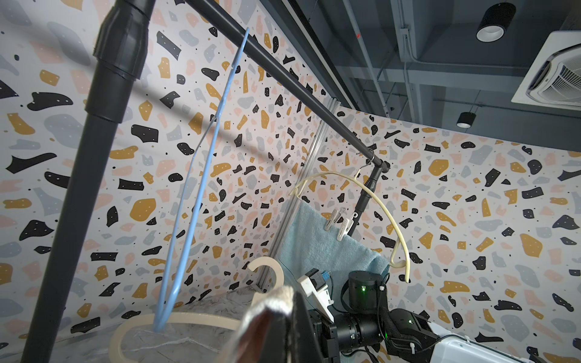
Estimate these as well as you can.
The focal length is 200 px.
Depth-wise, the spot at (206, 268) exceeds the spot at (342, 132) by 364 millimeters.
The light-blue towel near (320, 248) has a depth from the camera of 529 millimeters.
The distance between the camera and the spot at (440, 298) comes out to 688 millimeters.
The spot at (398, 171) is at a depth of 824 millimeters.
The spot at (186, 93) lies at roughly 517 millimeters from the camera.
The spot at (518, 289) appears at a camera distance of 594 millimeters.
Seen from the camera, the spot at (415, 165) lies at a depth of 796 millimeters.
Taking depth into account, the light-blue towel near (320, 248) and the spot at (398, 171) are 515 millimeters apart.
